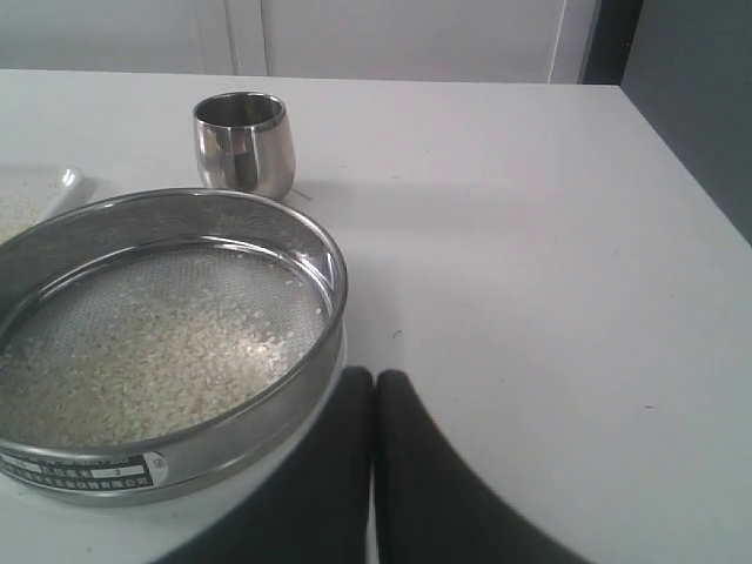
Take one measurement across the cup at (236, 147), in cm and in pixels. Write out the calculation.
Physical size ≈ 7.2 cm
Opposite edges: (197, 150), (292, 143)
Apparent size = √((292 − 197)² + (150 − 143)²) = 95 px
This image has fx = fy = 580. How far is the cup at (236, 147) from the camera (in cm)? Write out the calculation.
Depth = focal length × physical size / apparent size = 580 × 7.2 / 95 = 44.0 cm
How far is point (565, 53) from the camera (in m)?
1.107
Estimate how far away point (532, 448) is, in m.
0.299
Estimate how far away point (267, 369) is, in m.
0.335
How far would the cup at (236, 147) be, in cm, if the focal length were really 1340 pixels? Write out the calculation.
Depth = focal length × physical size / apparent size = 1340 × 7.2 / 95 = 101.6 cm
